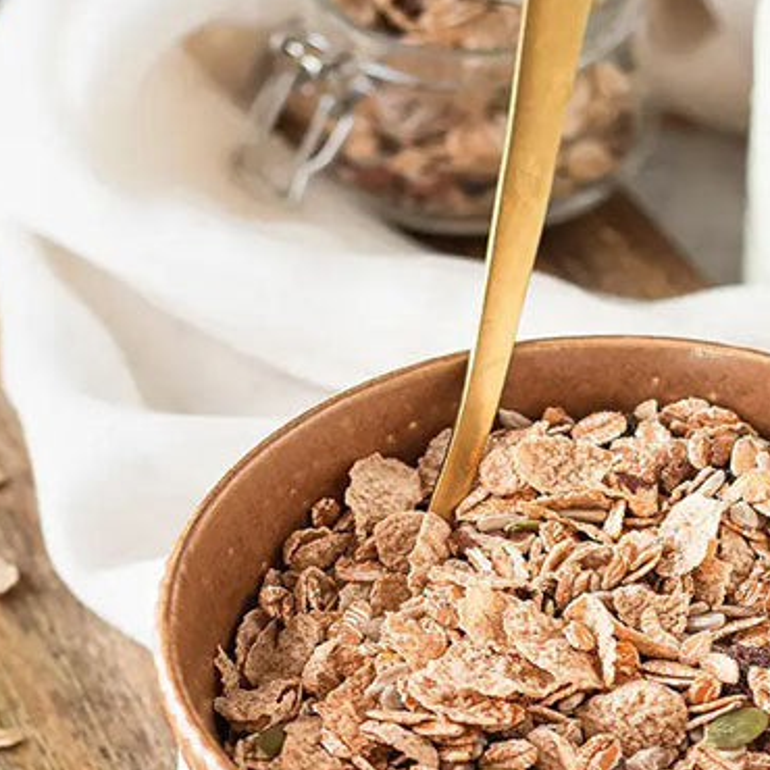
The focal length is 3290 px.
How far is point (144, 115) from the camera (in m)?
0.681
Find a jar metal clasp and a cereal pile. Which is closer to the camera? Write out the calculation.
Jar metal clasp: at (321, 123), depth ≈ 67.6 cm
Cereal pile: at (623, 662), depth ≈ 51.4 cm
Comparison: 51.4 < 67.6
Answer: cereal pile
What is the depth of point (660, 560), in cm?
53.1
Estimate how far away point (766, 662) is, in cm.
51.5
